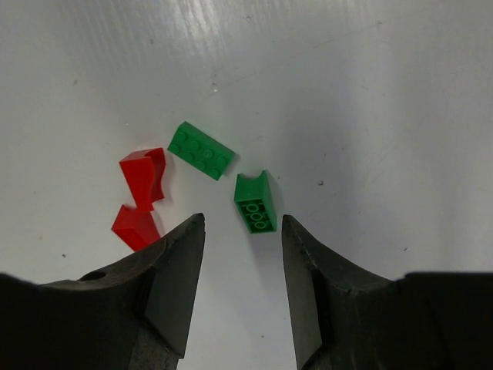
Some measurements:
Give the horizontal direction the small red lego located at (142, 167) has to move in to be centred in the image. Right.
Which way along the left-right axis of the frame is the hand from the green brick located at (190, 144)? Right.
